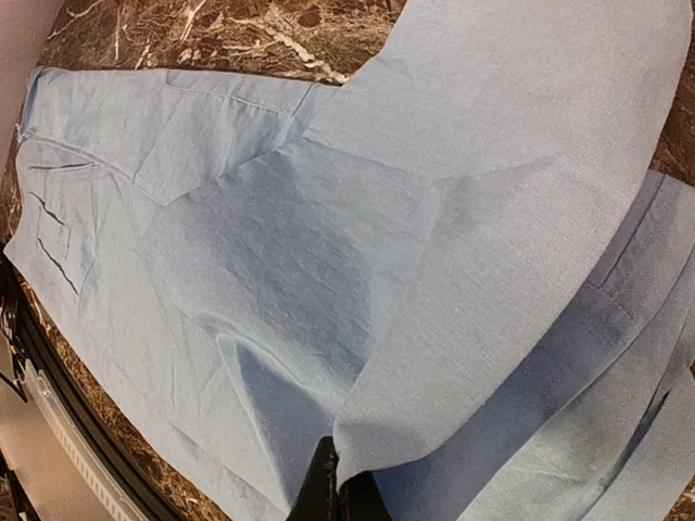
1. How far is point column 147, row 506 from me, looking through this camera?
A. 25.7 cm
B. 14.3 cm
A
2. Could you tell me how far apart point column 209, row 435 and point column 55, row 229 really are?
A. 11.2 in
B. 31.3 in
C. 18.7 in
A
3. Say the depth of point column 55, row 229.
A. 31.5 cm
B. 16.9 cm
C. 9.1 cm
A
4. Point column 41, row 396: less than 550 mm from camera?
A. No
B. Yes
B
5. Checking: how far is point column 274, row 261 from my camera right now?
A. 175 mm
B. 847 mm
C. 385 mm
A
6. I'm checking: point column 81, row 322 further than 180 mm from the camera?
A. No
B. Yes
B
